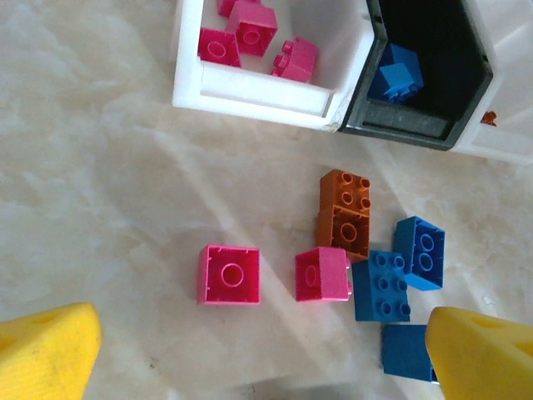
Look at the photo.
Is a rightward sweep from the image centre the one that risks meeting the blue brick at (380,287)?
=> yes
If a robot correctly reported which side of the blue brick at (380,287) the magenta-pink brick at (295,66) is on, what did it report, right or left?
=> left
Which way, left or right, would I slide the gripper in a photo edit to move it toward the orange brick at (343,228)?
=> right
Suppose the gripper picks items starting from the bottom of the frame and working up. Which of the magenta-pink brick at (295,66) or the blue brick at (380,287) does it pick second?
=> the magenta-pink brick
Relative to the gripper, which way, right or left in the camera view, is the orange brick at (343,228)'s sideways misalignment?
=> right
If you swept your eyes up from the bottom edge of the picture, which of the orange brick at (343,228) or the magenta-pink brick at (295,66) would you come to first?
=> the orange brick
